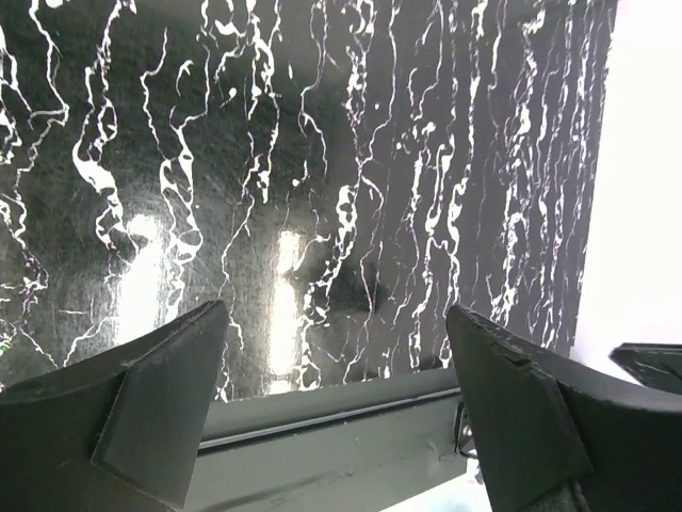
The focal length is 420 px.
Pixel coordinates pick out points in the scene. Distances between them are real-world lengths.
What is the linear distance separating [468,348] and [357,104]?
1.101 feet

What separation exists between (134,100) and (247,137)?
0.286 feet

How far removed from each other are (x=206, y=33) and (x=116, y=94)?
84mm

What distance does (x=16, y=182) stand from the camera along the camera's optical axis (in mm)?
255

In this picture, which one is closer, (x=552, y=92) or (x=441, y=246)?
(x=441, y=246)

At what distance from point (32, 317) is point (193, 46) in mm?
221

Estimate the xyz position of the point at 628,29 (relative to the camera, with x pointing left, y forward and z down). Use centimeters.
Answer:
(-53.6, 77.2, -43.3)

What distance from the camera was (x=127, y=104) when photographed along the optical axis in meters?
0.287

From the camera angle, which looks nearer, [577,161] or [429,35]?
[429,35]

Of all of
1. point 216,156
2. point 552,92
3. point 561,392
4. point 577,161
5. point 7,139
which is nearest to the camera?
point 561,392

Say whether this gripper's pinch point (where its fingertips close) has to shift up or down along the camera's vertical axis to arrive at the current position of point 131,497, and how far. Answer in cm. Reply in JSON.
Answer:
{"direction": "down", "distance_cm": 2.8}

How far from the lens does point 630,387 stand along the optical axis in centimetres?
7.9

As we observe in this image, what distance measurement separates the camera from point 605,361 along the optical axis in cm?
77.8

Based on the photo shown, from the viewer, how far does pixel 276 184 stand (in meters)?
0.364

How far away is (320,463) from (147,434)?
0.378 metres

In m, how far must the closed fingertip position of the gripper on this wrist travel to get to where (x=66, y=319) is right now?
0.227

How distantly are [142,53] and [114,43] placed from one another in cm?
1.8

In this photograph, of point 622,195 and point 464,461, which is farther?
point 622,195

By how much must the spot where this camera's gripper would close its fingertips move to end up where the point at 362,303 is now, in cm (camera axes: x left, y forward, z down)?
(-2.3, 29.1, 2.7)

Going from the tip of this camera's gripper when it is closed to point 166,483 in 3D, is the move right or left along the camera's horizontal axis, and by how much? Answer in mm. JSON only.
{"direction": "left", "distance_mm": 40}

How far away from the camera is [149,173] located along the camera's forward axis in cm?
30.0

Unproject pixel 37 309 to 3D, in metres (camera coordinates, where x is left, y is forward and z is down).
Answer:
(0.199, 0.268, 0.033)

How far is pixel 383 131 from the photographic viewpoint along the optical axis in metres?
0.432

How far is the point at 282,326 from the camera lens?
383 mm

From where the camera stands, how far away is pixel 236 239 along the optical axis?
346 millimetres

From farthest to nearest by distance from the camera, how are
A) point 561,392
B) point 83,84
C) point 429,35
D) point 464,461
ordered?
point 464,461 → point 429,35 → point 83,84 → point 561,392

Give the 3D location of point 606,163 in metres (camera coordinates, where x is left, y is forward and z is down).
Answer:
(-0.500, 0.778, -0.182)
